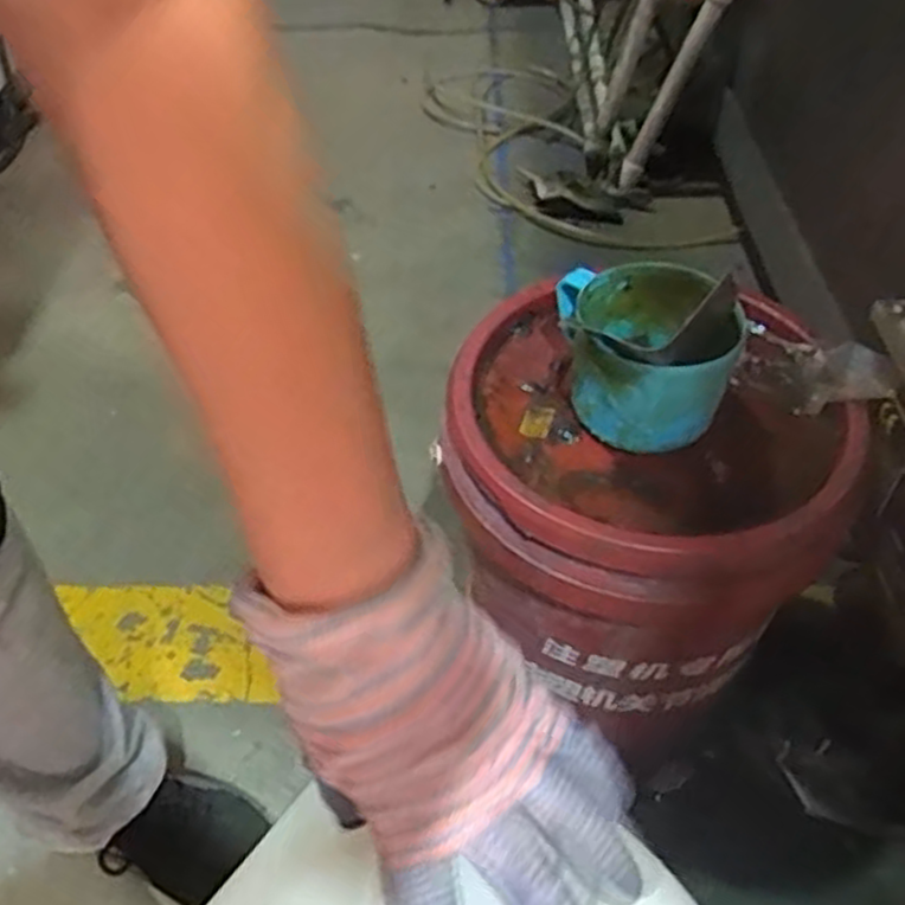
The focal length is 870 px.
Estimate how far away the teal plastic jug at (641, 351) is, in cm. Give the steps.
Edge pixels: (650, 261), (650, 454)
Physical size: about 13.2 cm
Size in the image = 454 - 261 = 193 px
Distance = focal length * physical size / size in the image = 870 * 13.2 / 193 = 59.5 cm
